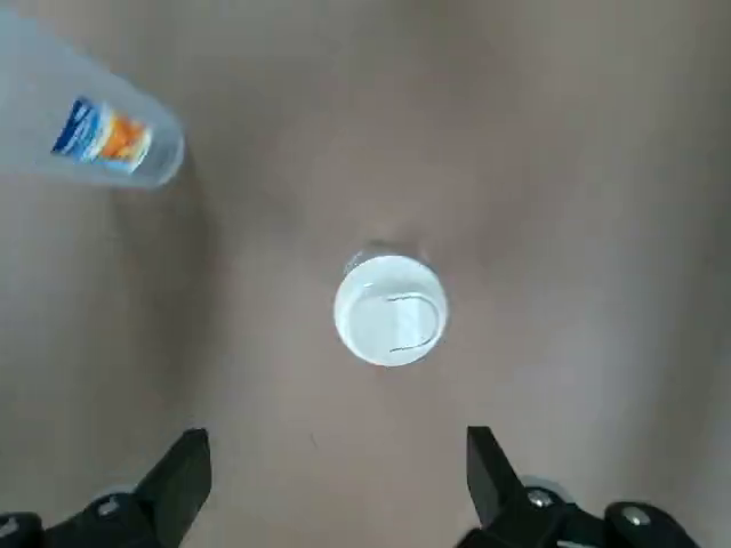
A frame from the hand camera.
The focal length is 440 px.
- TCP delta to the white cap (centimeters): 1.9 to the right; 3.3 up; 5.1 forward
